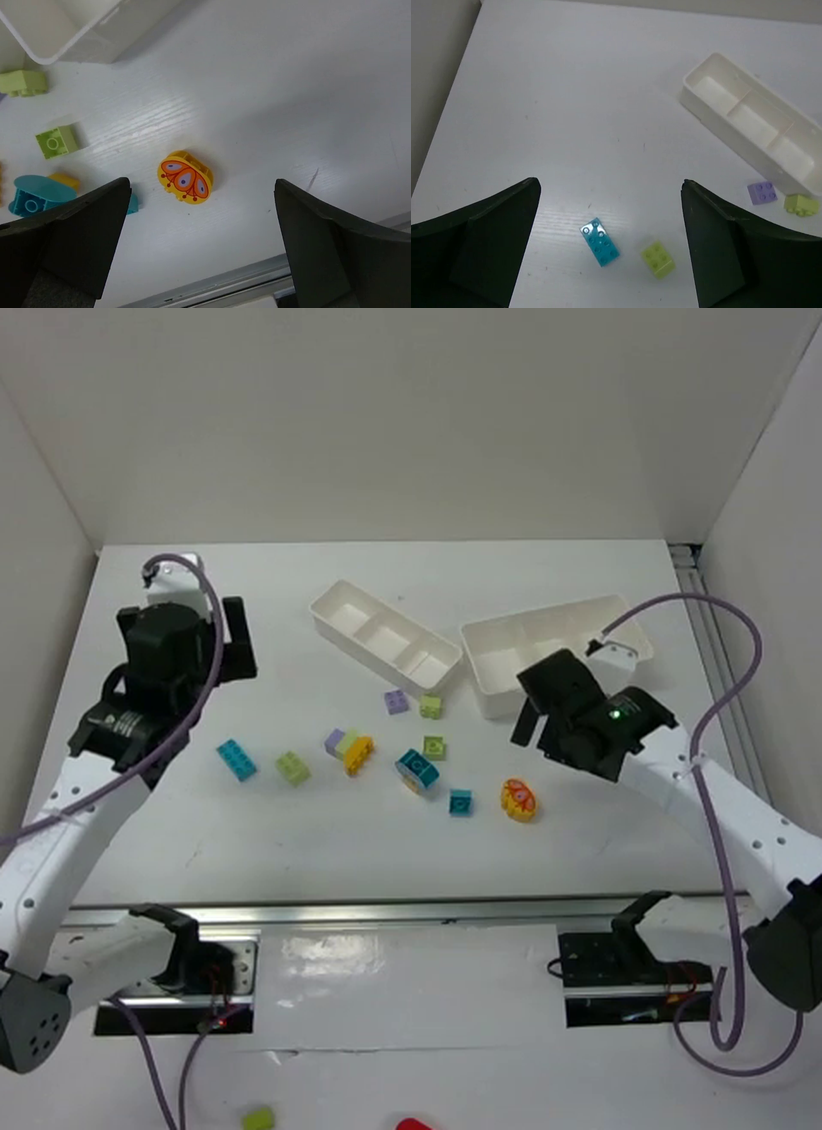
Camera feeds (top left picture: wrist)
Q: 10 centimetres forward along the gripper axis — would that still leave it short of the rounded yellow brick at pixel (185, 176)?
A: nope
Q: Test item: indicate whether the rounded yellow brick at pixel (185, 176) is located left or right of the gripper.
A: Pretty sure it's left.
